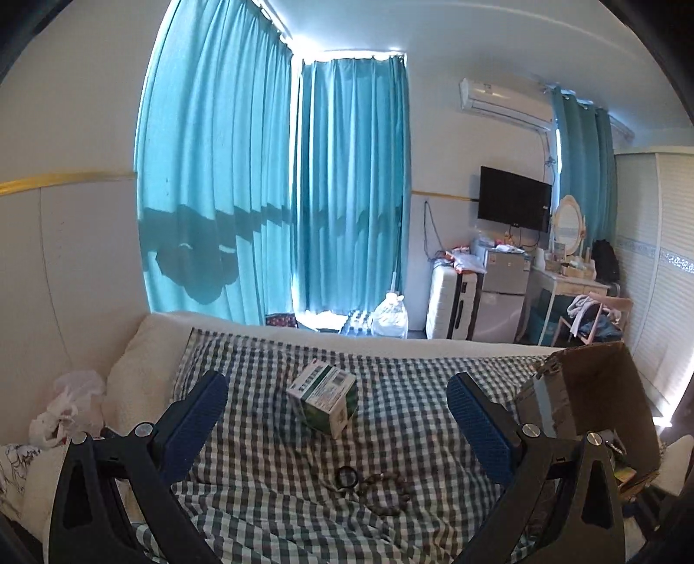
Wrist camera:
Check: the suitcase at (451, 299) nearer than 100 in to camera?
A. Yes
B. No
A
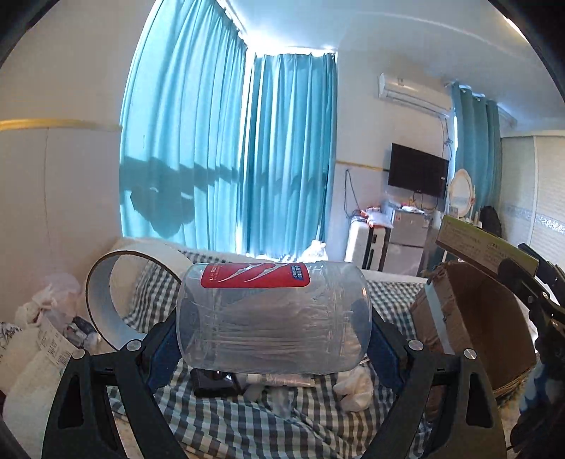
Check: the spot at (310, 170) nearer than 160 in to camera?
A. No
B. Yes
B
